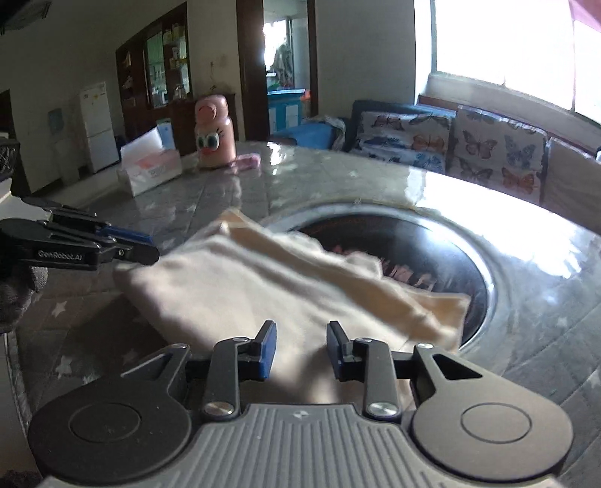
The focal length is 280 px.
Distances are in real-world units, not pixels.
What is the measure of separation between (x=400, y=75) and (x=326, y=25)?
28.44 inches

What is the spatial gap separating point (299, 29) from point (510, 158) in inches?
145.63

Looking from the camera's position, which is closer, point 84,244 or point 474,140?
point 84,244

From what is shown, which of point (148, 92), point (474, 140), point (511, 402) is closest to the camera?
point (511, 402)

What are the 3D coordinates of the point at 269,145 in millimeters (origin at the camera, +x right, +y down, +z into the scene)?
(-83, -306, 693)

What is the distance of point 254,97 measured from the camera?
2.440 m

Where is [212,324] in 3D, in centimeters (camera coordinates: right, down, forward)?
(-6.1, 4.4, 18.1)

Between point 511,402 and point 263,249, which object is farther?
point 263,249

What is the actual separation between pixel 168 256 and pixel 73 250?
0.109 meters

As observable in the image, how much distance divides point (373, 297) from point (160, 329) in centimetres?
16.5

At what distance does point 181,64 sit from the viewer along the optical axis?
271.9 cm

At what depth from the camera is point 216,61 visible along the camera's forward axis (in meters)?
2.294

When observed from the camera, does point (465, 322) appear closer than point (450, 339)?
No

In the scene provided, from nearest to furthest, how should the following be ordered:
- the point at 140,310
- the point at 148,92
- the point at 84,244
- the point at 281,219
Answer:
1. the point at 84,244
2. the point at 140,310
3. the point at 281,219
4. the point at 148,92

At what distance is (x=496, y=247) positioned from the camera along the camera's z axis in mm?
294

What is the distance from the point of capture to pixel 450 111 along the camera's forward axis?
5.015 ft

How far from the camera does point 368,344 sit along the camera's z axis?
92 millimetres

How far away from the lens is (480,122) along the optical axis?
1.259m

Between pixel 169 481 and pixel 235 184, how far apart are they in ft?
1.558

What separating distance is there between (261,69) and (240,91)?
12.55 inches

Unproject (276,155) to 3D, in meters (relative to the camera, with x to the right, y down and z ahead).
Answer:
(-0.055, -0.242, 0.609)

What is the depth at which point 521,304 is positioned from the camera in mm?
214

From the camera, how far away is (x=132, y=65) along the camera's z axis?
3.056 metres
